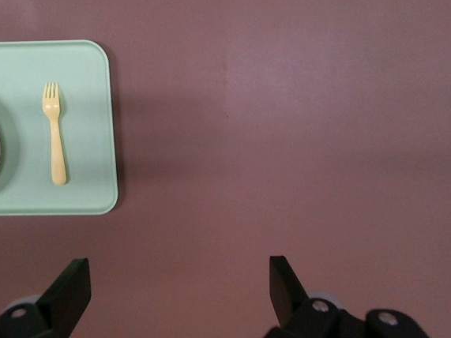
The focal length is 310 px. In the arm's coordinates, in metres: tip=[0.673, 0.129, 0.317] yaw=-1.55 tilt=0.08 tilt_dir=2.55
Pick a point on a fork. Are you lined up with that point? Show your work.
Fork: pixel (51, 95)
Going straight down, the gripper lands at: (200, 152)
Offset right in the image: about -0.221 m
Offset up in the image: about 0.090 m
Image right, in the arm's axes = (cos(yaw), sin(yaw)) = (cos(-1.55), sin(-1.55)) = (0.021, -1.000)
Image up, in the arm's axes = (-sin(yaw), cos(yaw)) = (1.000, 0.021)
Move = offset right * image right + offset up * image up = -0.221 * (0.021, -1.000) + 0.090 * (1.000, 0.021) = (0.085, 0.223) m
New position = tip + move = (0.673, 0.129) + (0.085, 0.223) = (0.758, 0.352) m
Length of the move = sqrt(0.085^2 + 0.223^2) = 0.239 m
Lined up (within 0.02 m)? 0.239 >= 0.02, so no
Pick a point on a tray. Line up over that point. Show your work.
Tray: pixel (5, 75)
Going straight down, the gripper lands at: (200, 152)
Offset right in the image: about -0.290 m
Offset up in the image: about 0.119 m
Image right, in the arm's axes = (cos(yaw), sin(yaw)) = (cos(-1.55), sin(-1.55)) = (0.021, -1.000)
Image up, in the arm's axes = (-sin(yaw), cos(yaw)) = (1.000, 0.021)
Move = offset right * image right + offset up * image up = -0.290 * (0.021, -1.000) + 0.119 * (1.000, 0.021) = (0.113, 0.292) m
New position = tip + move = (0.673, 0.129) + (0.113, 0.292) = (0.786, 0.421) m
Length of the move = sqrt(0.113^2 + 0.292^2) = 0.313 m
Already lined up (within 0.02 m)? 0.313 >= 0.02, so no
